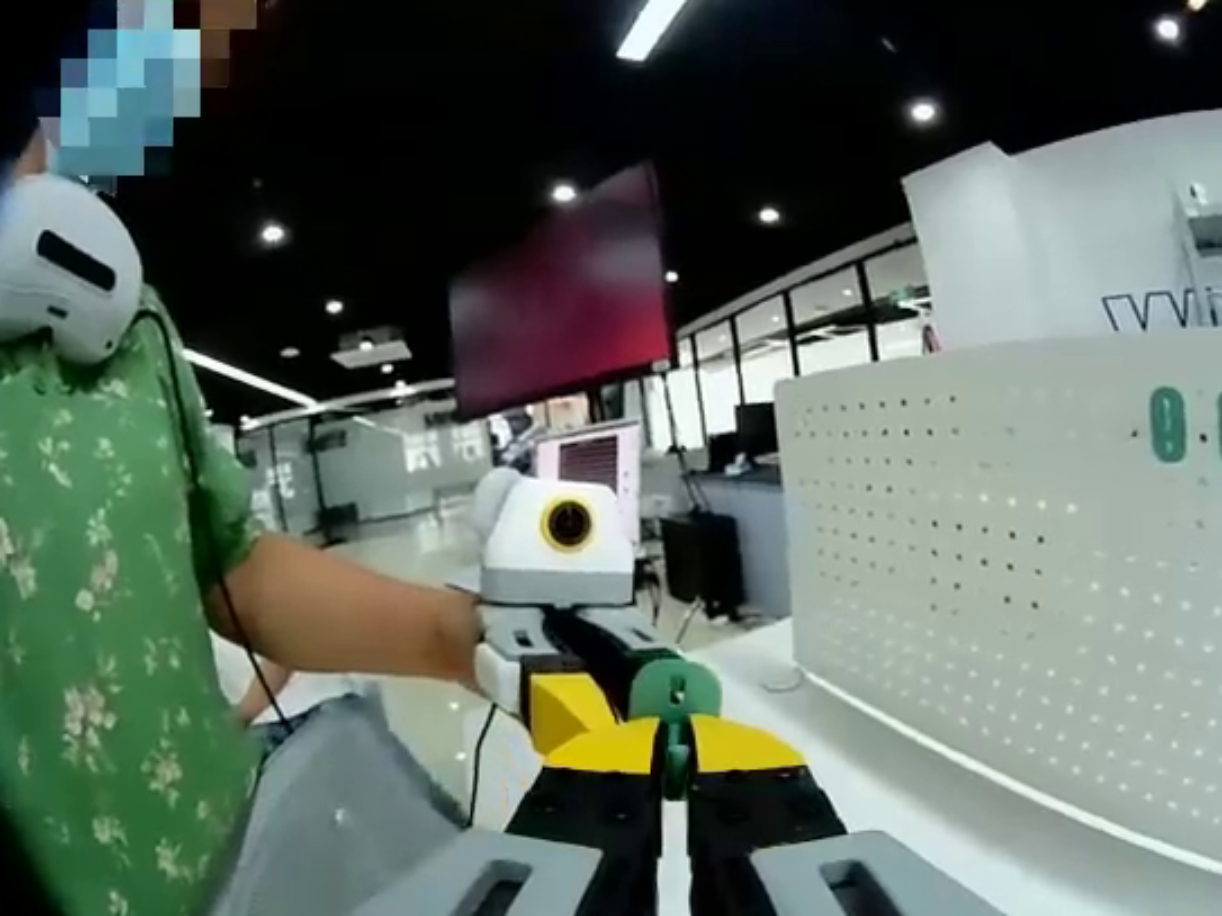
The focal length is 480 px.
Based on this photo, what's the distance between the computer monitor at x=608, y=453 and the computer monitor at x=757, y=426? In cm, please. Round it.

That's roughly 219 cm.

